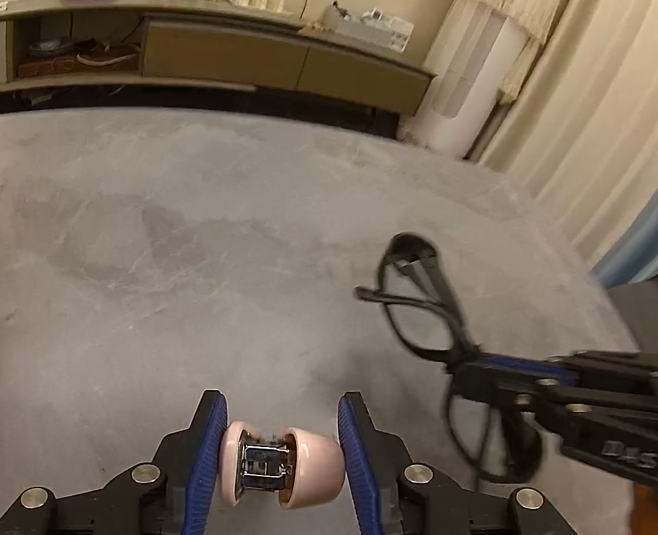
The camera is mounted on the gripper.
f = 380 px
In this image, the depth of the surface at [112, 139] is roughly 29.7 centimeters.
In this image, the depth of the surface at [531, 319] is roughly 33.3 centimeters.
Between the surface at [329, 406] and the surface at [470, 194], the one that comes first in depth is the surface at [329, 406].
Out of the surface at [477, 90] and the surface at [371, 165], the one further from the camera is the surface at [477, 90].
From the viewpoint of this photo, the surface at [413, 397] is 21.9 centimeters away.
